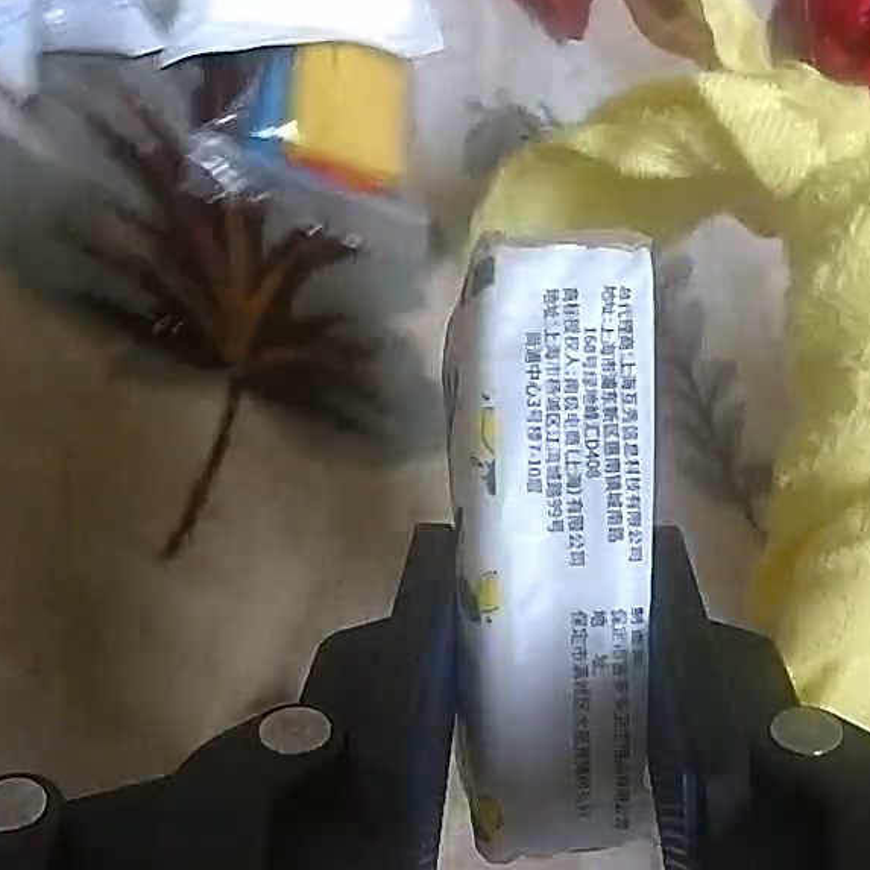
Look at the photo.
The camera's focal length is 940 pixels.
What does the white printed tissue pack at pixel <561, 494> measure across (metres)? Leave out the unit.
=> 0.021
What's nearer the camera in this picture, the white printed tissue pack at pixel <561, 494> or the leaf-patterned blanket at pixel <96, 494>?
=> white printed tissue pack
